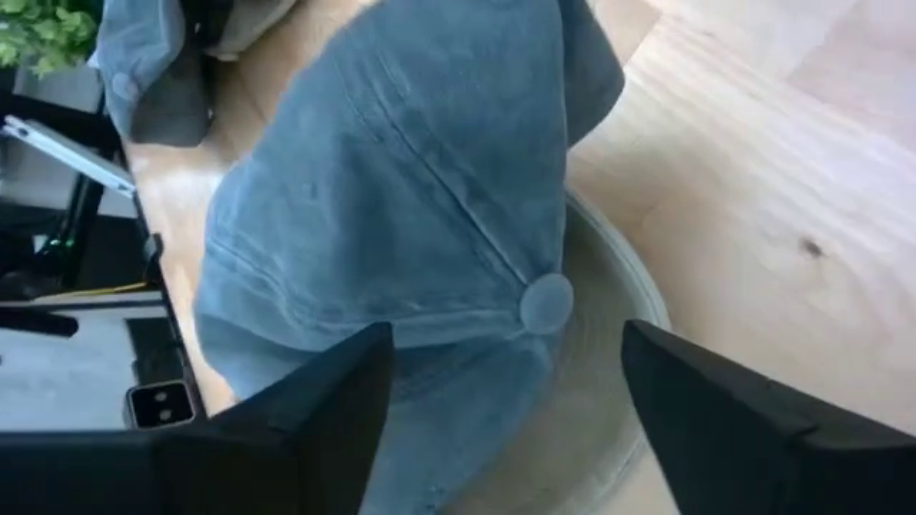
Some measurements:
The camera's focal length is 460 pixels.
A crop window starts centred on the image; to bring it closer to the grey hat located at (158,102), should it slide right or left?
left
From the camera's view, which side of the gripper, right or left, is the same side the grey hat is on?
left
